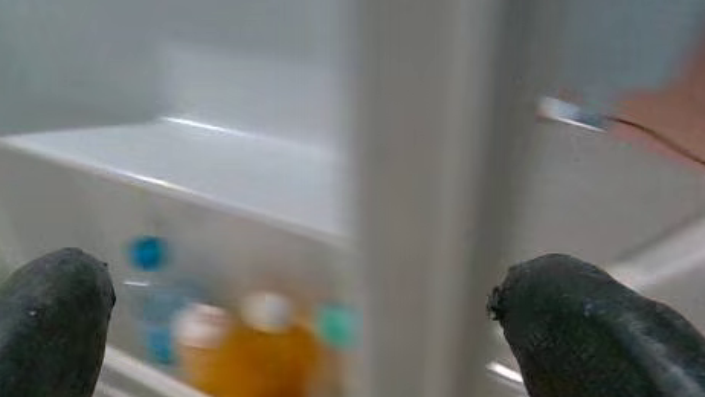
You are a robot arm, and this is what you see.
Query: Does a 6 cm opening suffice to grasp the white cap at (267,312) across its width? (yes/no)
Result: Yes.
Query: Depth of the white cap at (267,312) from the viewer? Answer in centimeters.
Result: 48
